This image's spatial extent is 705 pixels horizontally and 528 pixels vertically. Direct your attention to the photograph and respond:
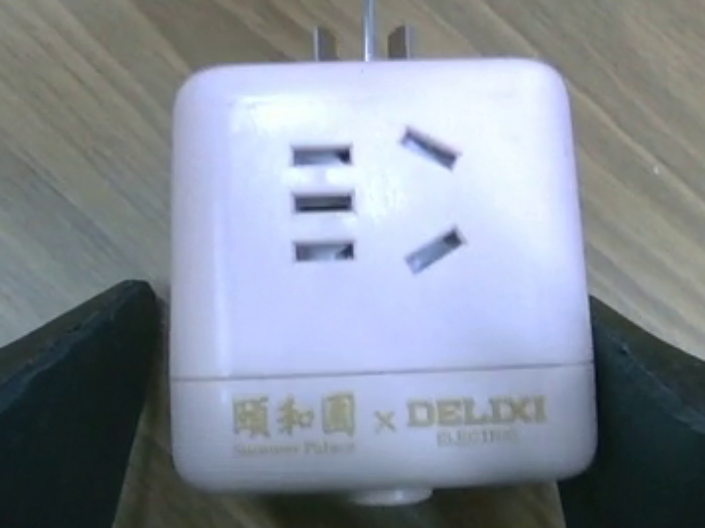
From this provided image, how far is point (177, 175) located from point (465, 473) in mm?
53

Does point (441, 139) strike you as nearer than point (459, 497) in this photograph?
Yes

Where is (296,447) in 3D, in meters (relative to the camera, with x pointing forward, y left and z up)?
(0.098, 0.007, -0.022)

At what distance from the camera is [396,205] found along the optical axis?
10.2cm

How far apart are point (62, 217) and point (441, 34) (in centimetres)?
8.7

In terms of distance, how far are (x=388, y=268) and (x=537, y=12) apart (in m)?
0.092

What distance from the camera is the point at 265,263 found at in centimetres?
10.1

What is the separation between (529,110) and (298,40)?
7.5 centimetres

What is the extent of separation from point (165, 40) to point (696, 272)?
120 millimetres

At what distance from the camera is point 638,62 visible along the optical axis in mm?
165

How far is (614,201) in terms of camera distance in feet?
0.528

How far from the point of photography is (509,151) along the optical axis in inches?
4.05

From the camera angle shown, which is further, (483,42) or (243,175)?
(483,42)

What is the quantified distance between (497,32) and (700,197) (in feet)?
0.180

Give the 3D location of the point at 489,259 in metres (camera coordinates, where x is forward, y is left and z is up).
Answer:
(0.101, -0.018, 0.001)

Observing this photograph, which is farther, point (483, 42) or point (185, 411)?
point (483, 42)

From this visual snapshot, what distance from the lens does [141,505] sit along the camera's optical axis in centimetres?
15.3

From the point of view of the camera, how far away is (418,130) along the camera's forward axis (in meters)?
0.103

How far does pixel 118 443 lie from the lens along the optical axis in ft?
0.446

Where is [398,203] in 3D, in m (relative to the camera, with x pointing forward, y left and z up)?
(0.102, -0.006, 0.008)

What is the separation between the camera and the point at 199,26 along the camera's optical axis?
0.164m
